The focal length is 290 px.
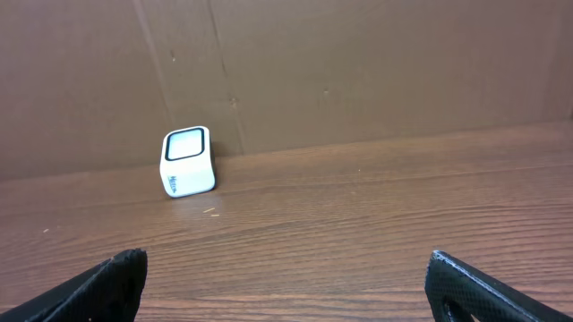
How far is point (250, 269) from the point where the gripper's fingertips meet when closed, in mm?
269

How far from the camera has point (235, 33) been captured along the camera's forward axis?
55.0 cm

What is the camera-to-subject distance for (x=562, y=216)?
0.341m

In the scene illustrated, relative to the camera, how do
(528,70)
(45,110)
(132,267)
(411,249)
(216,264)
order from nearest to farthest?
(132,267) < (411,249) < (216,264) < (528,70) < (45,110)

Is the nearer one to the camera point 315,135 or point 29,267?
point 29,267

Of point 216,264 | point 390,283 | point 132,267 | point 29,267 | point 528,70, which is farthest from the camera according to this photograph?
point 528,70

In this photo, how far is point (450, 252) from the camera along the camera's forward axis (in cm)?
31.8

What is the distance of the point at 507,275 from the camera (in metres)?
0.282

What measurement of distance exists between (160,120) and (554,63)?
782mm

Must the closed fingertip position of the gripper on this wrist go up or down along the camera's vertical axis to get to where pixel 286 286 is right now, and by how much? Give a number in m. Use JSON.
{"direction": "down", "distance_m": 0.102}

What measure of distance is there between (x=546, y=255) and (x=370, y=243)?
0.573 ft

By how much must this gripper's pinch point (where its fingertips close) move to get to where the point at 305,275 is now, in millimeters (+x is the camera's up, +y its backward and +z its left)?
(-94, -226, -24)

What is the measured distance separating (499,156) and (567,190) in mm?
109

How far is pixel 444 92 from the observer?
1.857 ft

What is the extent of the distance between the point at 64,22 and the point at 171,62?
217 mm

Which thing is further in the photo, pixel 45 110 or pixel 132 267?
pixel 45 110

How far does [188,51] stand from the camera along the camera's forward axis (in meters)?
0.571

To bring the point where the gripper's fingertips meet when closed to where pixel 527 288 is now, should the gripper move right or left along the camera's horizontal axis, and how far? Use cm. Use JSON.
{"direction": "right", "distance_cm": 22.6}

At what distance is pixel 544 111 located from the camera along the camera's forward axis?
566 millimetres

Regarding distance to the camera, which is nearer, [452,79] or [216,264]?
[216,264]

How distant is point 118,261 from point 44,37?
719mm

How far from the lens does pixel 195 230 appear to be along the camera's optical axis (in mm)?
429

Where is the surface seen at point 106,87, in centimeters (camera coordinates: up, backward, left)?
(15.6, -61.7, 37.9)

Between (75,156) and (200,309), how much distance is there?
0.602 m

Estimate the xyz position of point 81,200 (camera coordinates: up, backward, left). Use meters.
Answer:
(-0.082, -0.575, 0.403)

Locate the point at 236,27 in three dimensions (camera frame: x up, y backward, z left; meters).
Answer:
(0.250, -0.545, 0.089)

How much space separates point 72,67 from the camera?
0.605 m
